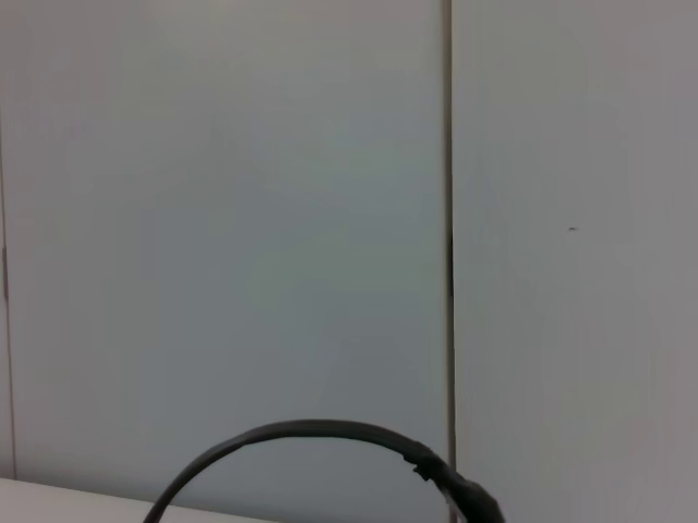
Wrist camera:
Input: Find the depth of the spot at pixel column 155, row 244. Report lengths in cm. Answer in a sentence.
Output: Relative to the camera, the spot at pixel column 155, row 244 sits at a depth of 51.3 centimeters.
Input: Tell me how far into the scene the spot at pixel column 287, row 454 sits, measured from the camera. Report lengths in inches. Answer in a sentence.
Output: The distance from the camera to the spot at pixel column 287, row 454 is 19.1 inches.
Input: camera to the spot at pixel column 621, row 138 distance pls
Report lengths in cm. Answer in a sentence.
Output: The camera is separated from the spot at pixel column 621, row 138 by 39.3 centimeters.
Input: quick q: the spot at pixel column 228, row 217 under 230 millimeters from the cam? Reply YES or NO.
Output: NO
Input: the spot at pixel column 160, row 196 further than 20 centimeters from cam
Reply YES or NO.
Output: YES
